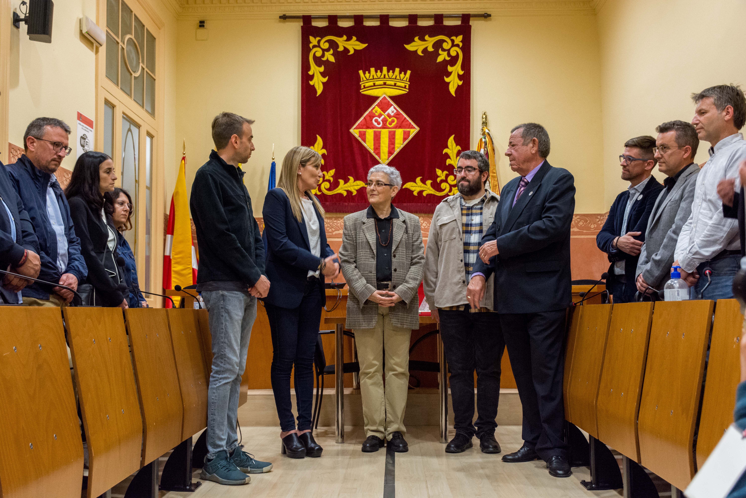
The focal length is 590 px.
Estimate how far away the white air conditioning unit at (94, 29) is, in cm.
427.0
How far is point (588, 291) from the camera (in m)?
3.34
